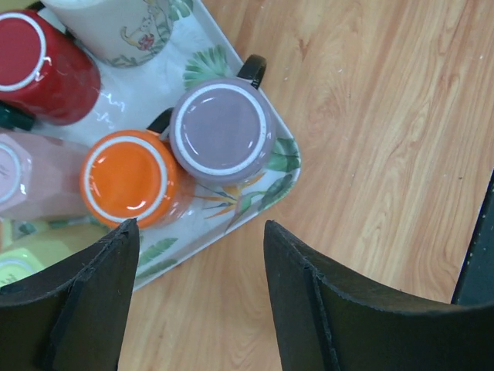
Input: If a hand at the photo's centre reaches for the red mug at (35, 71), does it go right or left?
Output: left
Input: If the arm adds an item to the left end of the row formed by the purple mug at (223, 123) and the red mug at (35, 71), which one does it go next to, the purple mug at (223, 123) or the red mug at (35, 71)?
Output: the red mug
